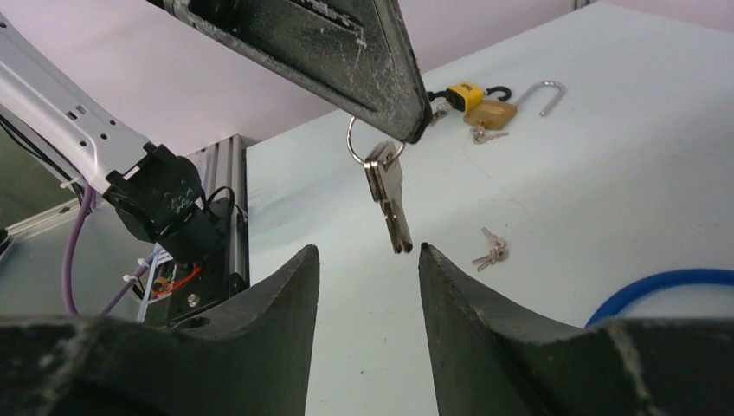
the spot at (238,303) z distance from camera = 88 mm
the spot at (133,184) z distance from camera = 371 mm
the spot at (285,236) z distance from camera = 471 mm
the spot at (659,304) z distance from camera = 281 mm
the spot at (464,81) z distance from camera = 559 mm
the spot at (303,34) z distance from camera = 115 mm
